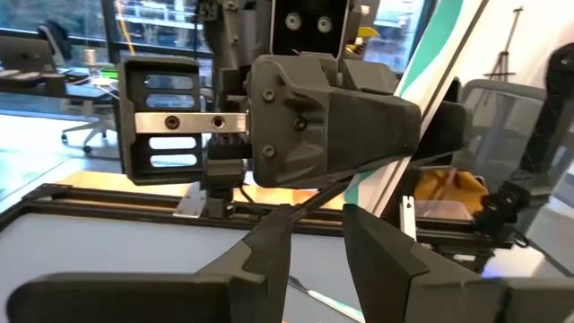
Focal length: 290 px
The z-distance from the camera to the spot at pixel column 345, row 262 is 53.1 cm.
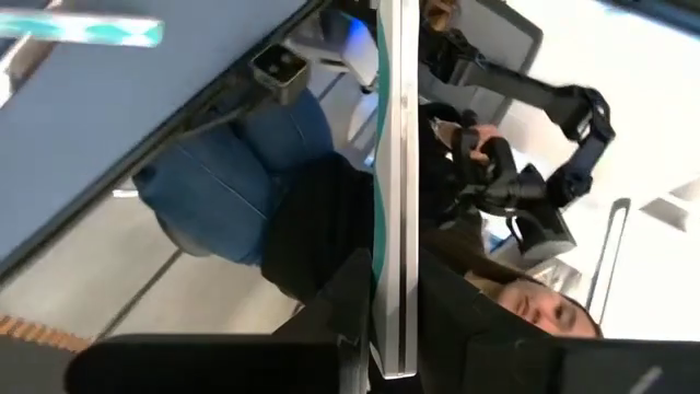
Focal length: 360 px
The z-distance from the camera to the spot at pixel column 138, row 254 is 144.0 cm.
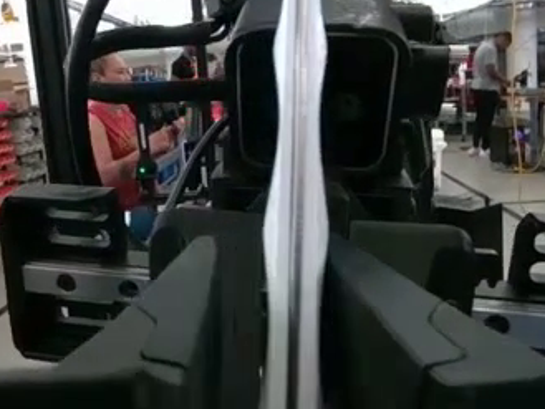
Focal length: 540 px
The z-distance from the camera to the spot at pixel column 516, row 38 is 585.6 cm.
